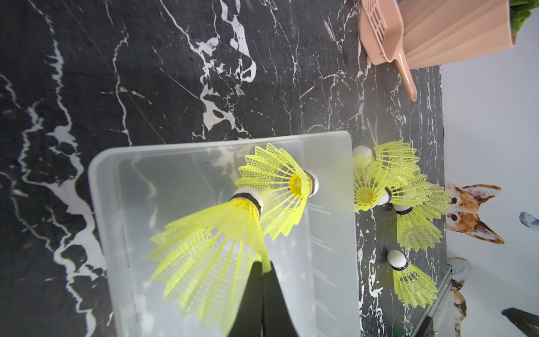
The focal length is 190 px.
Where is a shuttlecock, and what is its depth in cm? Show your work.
Position in the image: (416, 290)
Opposite edges: (396, 294), (418, 268)
Apparent size = √((418 − 396)² + (294 − 268)²) = 34 px
Real size ≈ 5.7 cm
Depth = focal length × real size ÷ apparent size = 190 × 5.7 ÷ 34 = 31.9 cm
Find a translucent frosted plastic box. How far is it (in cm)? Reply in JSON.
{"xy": [152, 184], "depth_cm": 12.9}
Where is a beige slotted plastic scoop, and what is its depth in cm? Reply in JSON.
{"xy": [380, 19], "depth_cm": 29.3}
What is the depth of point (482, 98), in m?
0.459
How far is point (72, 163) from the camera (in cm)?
10.7
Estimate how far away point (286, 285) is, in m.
0.198
